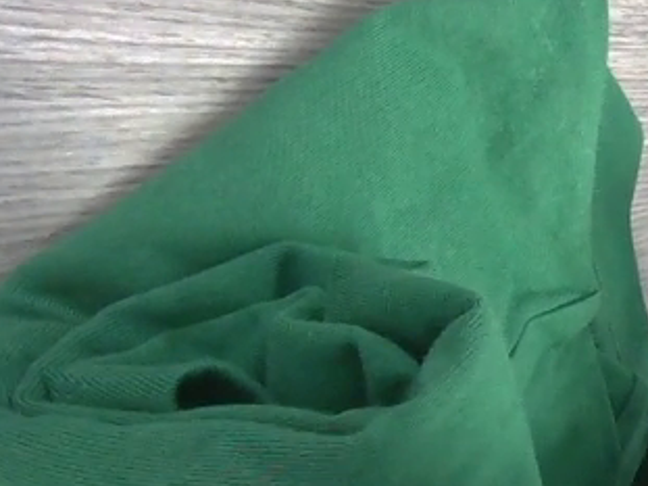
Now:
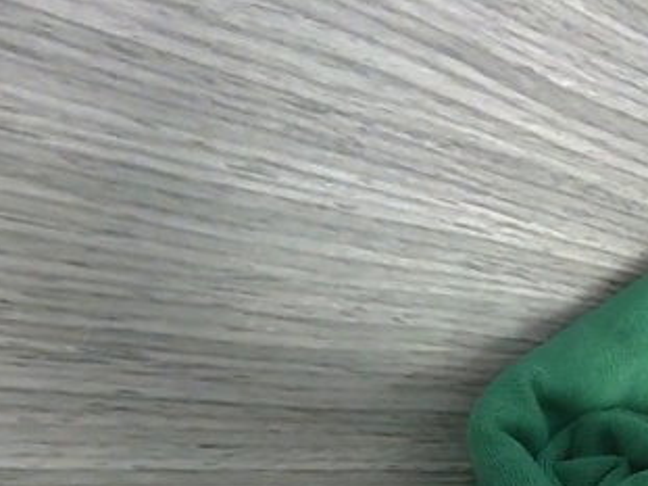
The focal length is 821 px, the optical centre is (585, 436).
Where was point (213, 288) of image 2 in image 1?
out of view
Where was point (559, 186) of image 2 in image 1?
out of view
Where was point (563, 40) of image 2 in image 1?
out of view
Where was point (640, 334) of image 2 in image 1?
[264, 127]
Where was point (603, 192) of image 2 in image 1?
out of view
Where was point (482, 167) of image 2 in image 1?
out of view
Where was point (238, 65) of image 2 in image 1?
out of view
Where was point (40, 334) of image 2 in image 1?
out of view
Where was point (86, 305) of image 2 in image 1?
out of view
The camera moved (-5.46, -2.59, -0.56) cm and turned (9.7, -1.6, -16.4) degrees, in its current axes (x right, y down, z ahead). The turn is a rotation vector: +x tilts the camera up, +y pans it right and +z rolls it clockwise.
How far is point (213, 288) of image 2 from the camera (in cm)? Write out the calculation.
Same point in image 1: out of view, so can't triangulate
Depth by eye ≈ 12.3 cm
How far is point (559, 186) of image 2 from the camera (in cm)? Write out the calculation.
Same point in image 1: out of view, so can't triangulate
Depth by eye ≈ 16.2 cm
